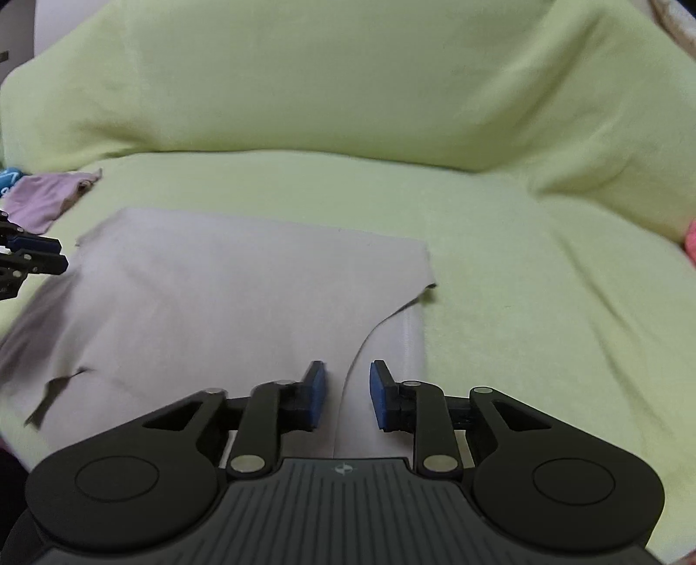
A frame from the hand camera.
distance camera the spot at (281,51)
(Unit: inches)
17.9 inches
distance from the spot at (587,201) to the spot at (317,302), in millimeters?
579 millimeters
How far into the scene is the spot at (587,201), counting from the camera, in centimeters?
48.1 centimeters
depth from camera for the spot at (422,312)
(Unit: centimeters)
24.8 centimeters
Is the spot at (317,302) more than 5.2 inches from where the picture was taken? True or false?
True
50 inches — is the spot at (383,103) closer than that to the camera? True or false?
True
